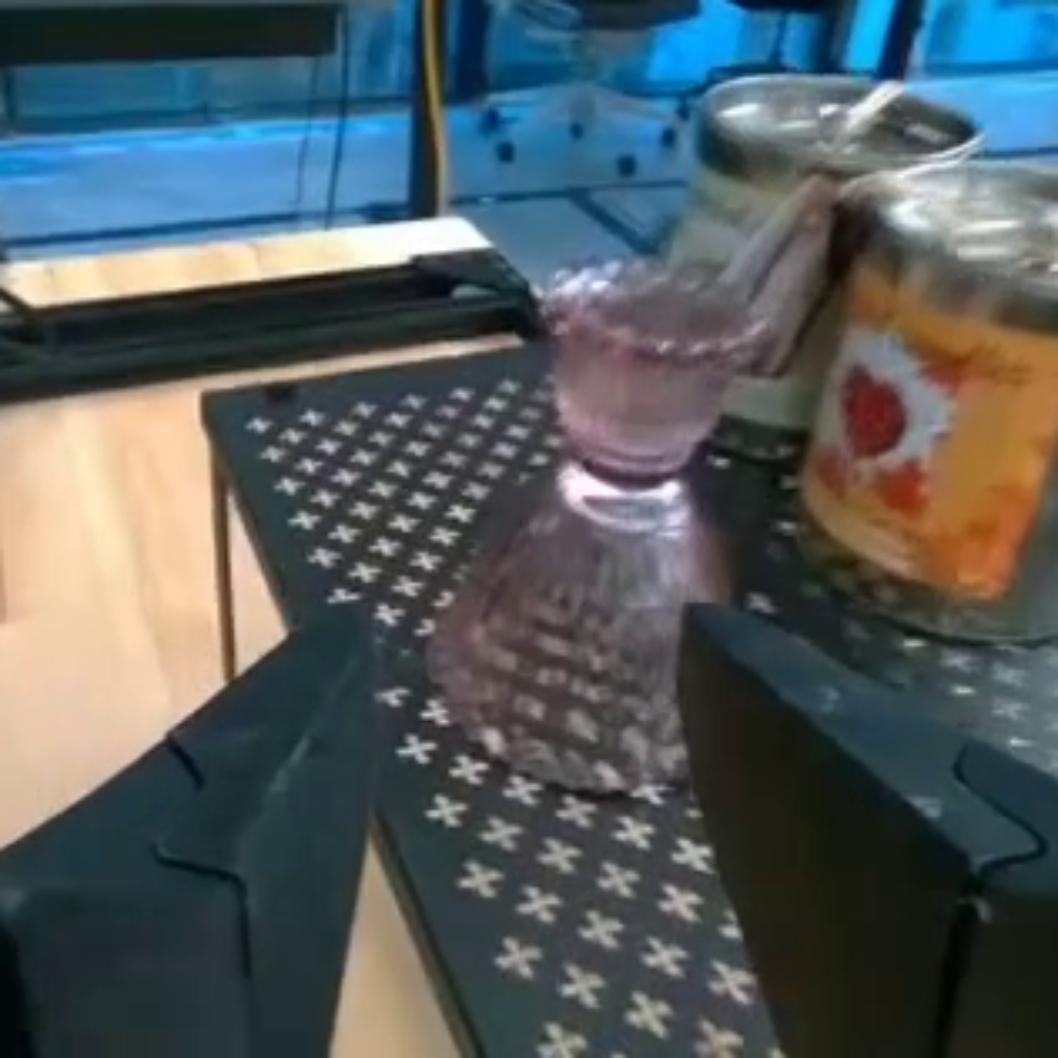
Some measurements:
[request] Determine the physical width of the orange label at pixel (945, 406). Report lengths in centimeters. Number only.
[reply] 5
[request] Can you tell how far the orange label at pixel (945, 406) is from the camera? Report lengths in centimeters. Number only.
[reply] 23
